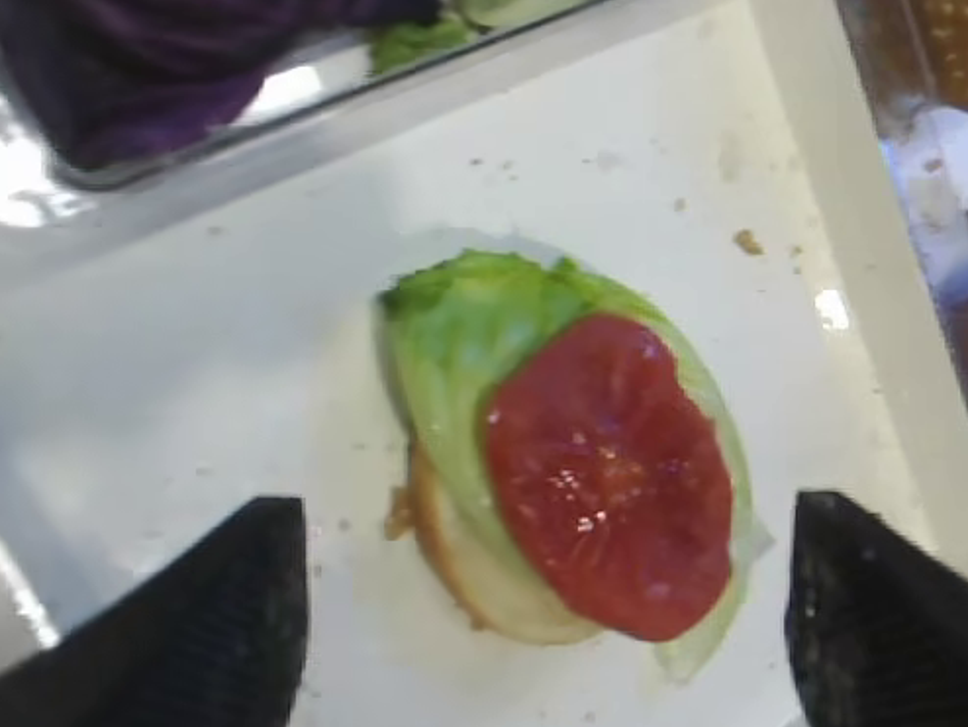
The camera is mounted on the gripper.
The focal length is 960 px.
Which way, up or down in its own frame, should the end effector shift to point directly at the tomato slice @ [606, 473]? down
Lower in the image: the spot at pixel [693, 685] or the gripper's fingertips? the spot at pixel [693, 685]
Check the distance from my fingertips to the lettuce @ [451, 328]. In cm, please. 10.5 cm
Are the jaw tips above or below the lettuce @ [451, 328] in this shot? below
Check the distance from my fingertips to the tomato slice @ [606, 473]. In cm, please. 10.4 cm
